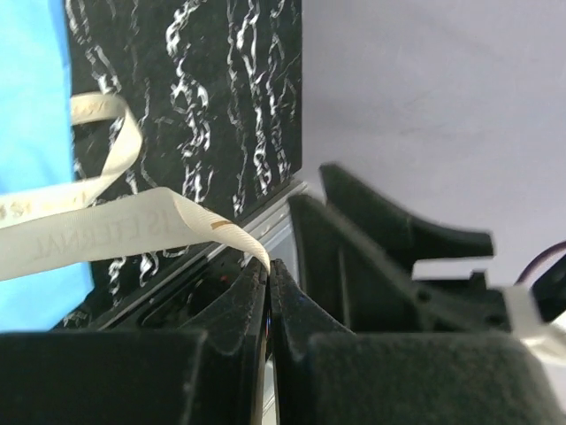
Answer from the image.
<question>Tell me the distance from the viewpoint to the point at (308, 217). Reply in plain English.</question>
<answer>The point at (308, 217) is at a depth of 20.0 cm.</answer>
<question>Checking: how far is the point at (439, 255) from the point at (47, 48)? Reply in plain English.</question>
<answer>The vector from the point at (439, 255) to the point at (47, 48) has a length of 29.8 cm.</answer>
<question>am i right that the point at (79, 119) is further from camera than the point at (441, 156)</question>
<answer>no</answer>
<question>What's the range from the camera to the point at (47, 48)? Reply in plain English.</question>
<answer>The distance between the lens and the point at (47, 48) is 25.4 cm.</answer>
<question>Camera-to-point at (507, 321) range? Reply in plain English.</question>
<answer>The scene depth at the point at (507, 321) is 18.4 cm.</answer>
<question>What's the camera's distance to the point at (35, 373)? Reply in plain English.</question>
<answer>The depth of the point at (35, 373) is 3.0 cm.</answer>
<question>So how far away from us is the point at (439, 255) in this picture? Reply in plain English.</question>
<answer>The camera is separated from the point at (439, 255) by 25.3 cm.</answer>
<question>Compute the norm of the vector from the point at (35, 373) to the point at (308, 217). Reply in plain English.</question>
<answer>A string stretched from the point at (35, 373) to the point at (308, 217) would measure 17.3 cm.</answer>
